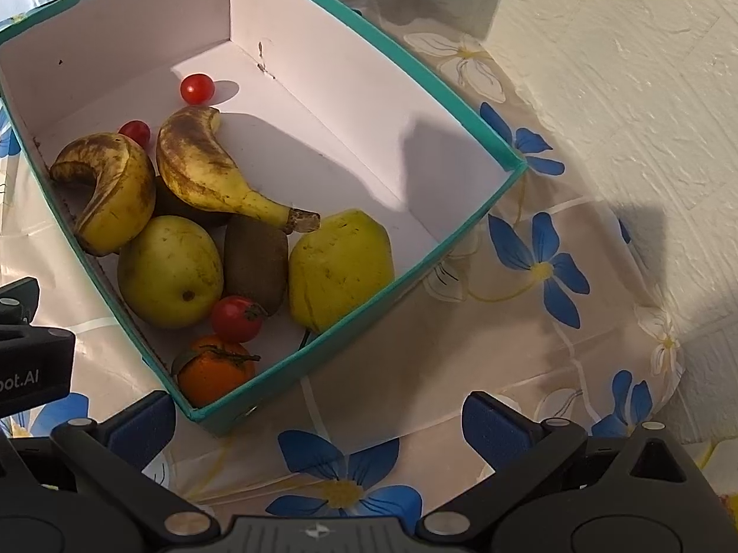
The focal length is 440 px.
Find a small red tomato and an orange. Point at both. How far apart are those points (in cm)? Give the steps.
Small red tomato: pixel (235, 316), depth: about 21.9 cm
Orange: pixel (218, 367), depth: about 21.2 cm
Difference across the image: about 2.6 cm
Depth difference = 21.9 - 21.2 = 0.7 cm
Straight-line distance = sqrt(difference across the image^2 + depth difference^2) = sqrt(2.6^2 + 0.7^2) = 2.7 cm
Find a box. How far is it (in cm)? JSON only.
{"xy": [333, 119], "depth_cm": 32.4}
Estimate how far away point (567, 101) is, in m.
0.35
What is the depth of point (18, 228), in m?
0.27
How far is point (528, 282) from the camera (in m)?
0.31
